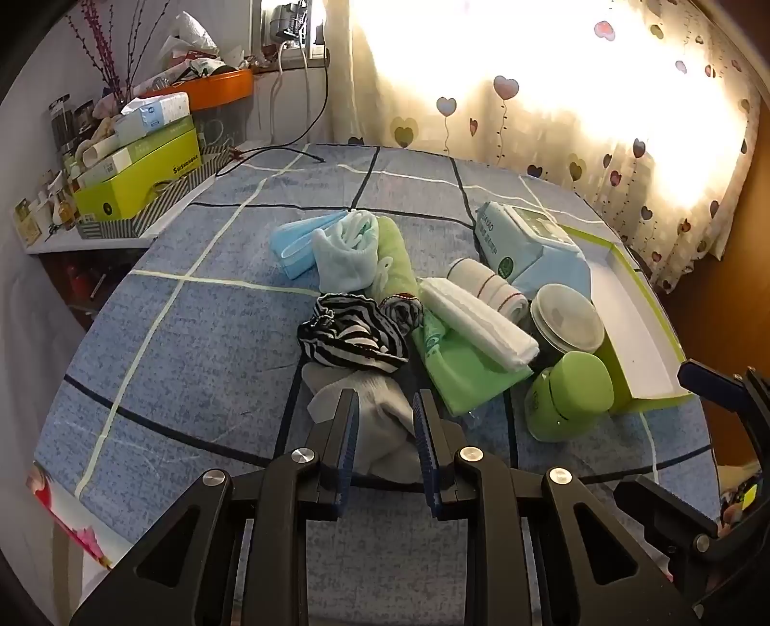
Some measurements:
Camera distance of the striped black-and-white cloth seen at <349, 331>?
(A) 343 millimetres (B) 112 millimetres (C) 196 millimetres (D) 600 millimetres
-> (C)
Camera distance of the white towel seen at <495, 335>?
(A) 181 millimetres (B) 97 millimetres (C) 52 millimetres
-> (A)
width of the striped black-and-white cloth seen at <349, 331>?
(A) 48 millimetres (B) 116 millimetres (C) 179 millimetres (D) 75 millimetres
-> (D)
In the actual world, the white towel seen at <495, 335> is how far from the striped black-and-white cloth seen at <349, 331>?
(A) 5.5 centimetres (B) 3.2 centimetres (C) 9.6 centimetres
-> (C)
